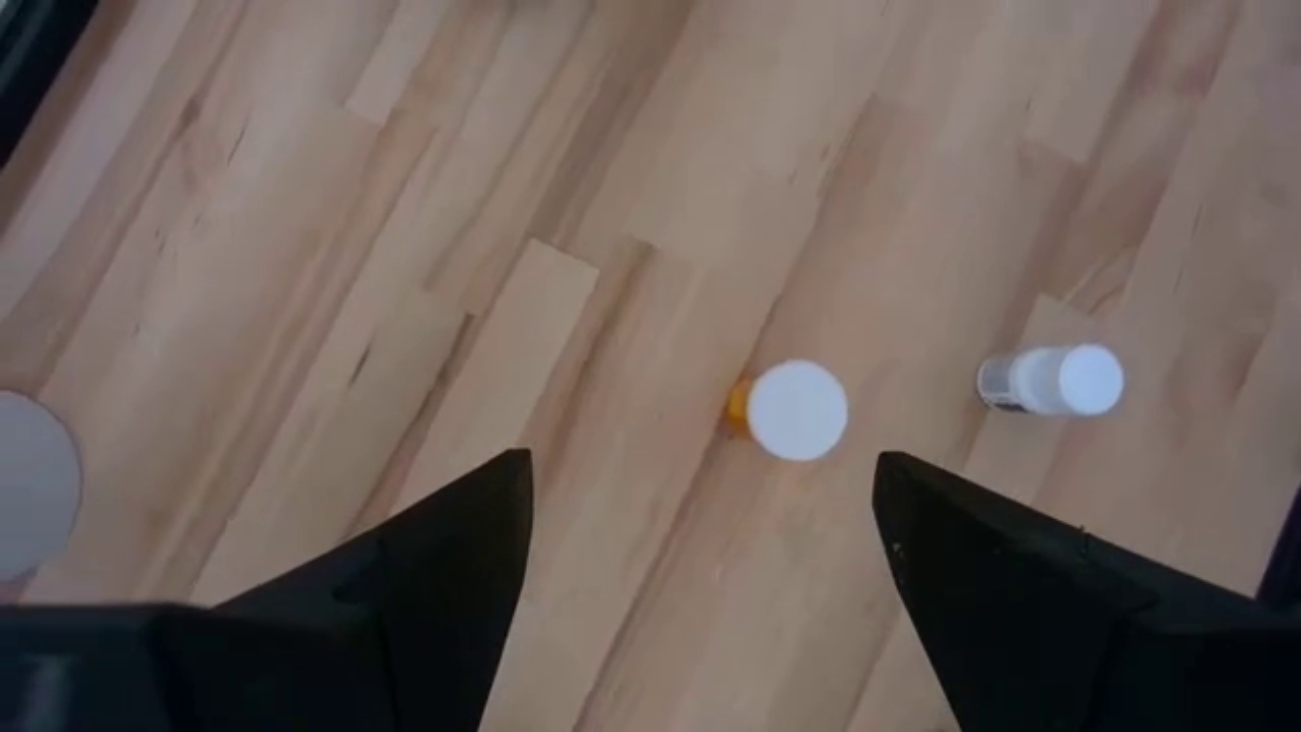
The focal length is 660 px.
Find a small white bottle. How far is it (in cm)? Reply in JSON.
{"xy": [1060, 383], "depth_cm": 31.2}
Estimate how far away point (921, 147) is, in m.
0.377
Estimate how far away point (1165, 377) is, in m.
0.386
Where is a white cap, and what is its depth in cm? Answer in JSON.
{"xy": [797, 409], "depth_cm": 29.5}
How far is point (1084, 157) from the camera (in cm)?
38.7
